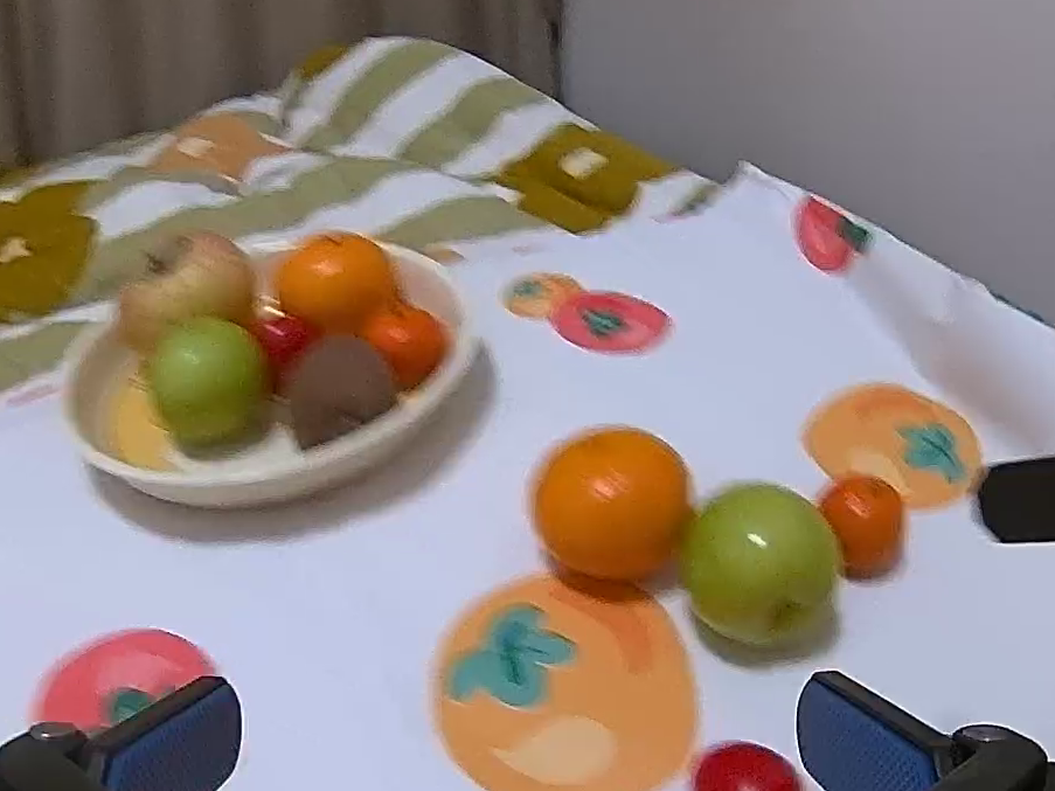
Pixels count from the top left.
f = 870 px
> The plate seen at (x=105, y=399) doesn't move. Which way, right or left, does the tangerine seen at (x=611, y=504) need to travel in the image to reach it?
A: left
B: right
A
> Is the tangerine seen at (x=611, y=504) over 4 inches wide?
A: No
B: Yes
A
